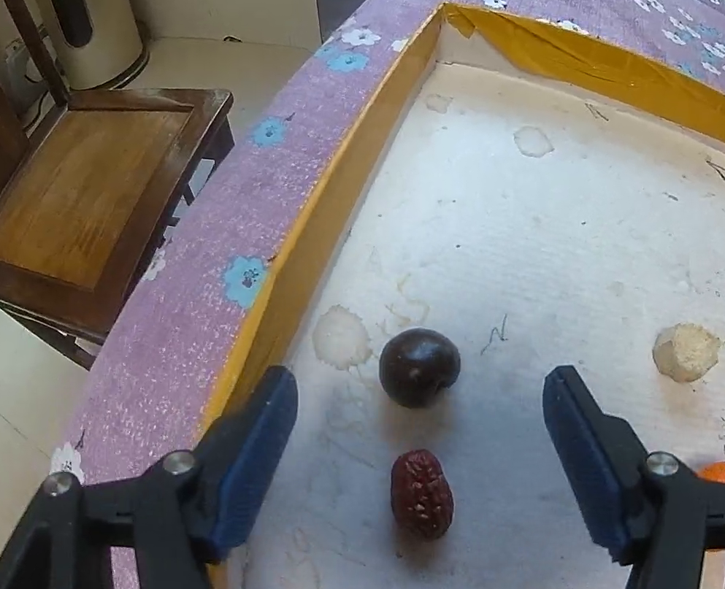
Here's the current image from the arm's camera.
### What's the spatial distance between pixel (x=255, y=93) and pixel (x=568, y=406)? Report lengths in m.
1.55 metres

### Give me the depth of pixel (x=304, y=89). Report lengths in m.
0.23 metres

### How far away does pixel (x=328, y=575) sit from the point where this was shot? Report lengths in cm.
13 centimetres

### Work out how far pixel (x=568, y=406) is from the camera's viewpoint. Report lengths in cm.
9 centimetres

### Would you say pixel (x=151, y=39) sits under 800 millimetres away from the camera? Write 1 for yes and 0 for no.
0

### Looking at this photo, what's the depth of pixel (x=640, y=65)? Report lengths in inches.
8 inches

